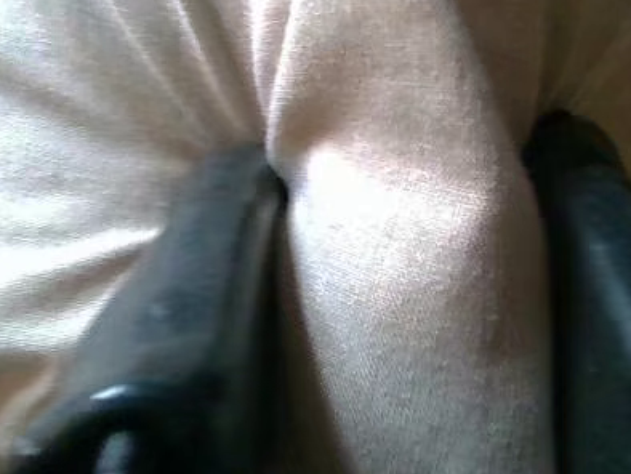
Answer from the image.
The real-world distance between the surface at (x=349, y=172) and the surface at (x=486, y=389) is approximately 1 inch.
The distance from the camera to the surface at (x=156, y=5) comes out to 3 inches.
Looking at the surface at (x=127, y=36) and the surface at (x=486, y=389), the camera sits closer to the surface at (x=486, y=389).
